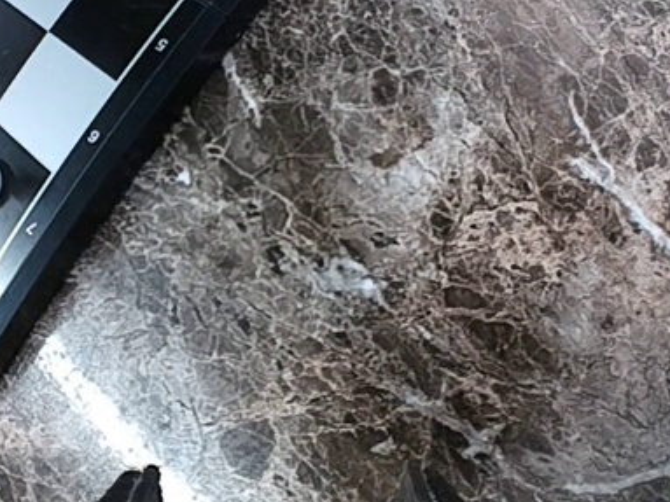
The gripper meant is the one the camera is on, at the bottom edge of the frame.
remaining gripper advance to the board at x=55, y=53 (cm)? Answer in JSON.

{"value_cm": 10.8}

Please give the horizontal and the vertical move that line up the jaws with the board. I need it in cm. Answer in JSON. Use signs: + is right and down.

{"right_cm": -6.7, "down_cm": -5.3}

